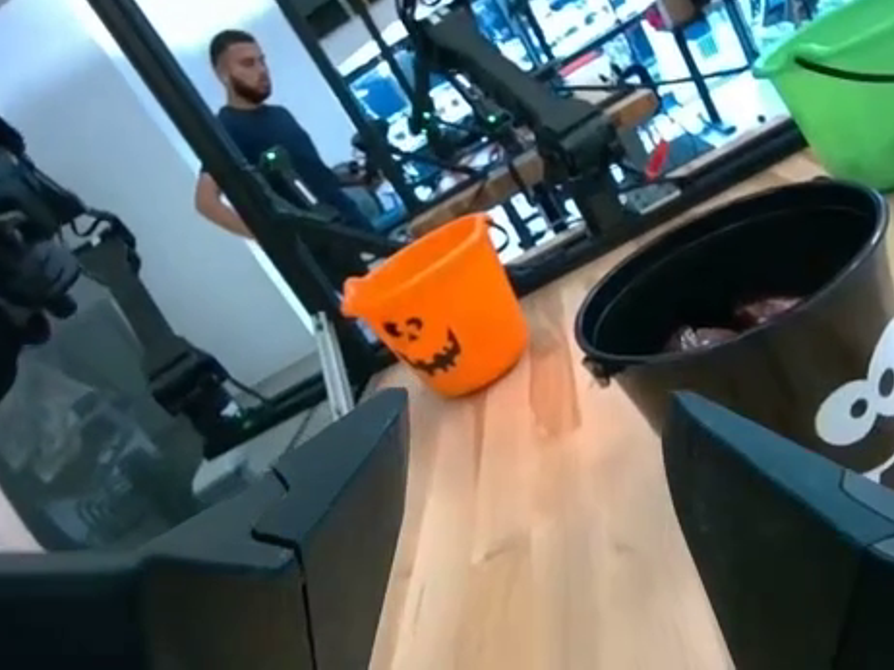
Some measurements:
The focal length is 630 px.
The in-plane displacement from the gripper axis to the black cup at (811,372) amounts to 11.0 cm to the right and 4.7 cm down.
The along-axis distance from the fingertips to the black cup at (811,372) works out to 11.9 cm.
